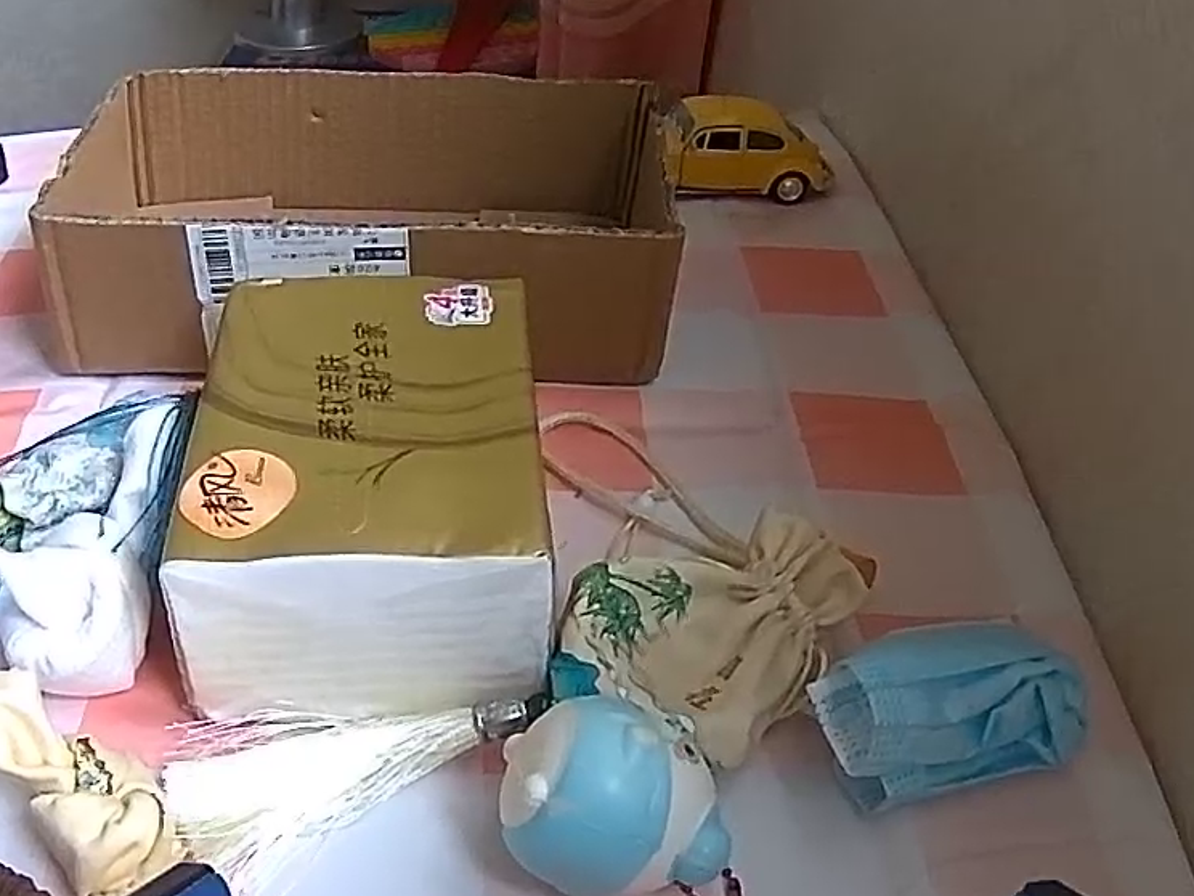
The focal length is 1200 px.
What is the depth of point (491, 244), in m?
0.38
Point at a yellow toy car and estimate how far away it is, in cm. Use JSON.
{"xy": [722, 146], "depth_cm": 54.0}
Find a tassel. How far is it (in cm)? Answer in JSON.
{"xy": [267, 784], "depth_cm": 29.8}
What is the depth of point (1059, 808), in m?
0.32
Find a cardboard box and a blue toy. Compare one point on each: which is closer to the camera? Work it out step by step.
Cardboard box: pixel (196, 183), depth ~ 48.9 cm
Blue toy: pixel (605, 806), depth ~ 25.7 cm
Depths: 25.7 < 48.9
Answer: blue toy
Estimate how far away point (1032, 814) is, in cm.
31.4
